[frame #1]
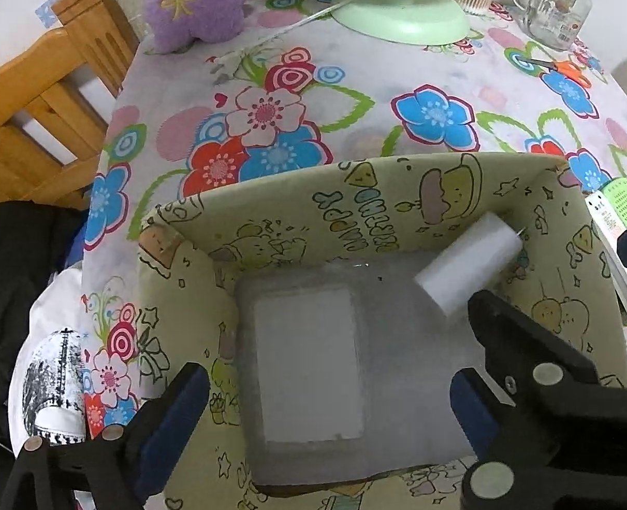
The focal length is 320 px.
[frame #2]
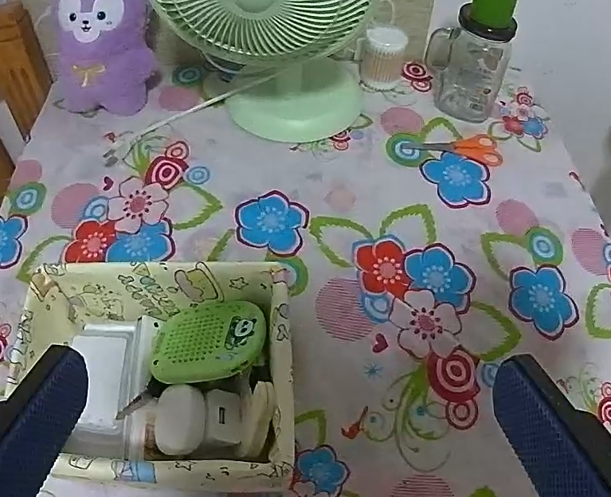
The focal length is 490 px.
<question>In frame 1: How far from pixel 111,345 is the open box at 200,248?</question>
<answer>Approximately 0.136 meters.</answer>
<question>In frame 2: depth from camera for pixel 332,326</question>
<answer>It's roughly 0.435 meters from the lens.</answer>
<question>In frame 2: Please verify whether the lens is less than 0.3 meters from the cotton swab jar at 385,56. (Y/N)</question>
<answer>N.</answer>
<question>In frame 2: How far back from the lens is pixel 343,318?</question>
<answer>I'd estimate 0.441 meters.</answer>
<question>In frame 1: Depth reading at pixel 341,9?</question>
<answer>About 0.295 meters from the camera.</answer>
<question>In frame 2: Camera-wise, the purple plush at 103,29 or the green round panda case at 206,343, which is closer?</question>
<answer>The closer one is the green round panda case.</answer>
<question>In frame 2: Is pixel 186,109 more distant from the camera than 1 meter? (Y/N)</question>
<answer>N.</answer>
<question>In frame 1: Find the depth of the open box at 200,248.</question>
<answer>Roughly 0.143 meters.</answer>
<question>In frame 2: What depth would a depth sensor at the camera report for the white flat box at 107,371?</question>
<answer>0.361 meters or so.</answer>
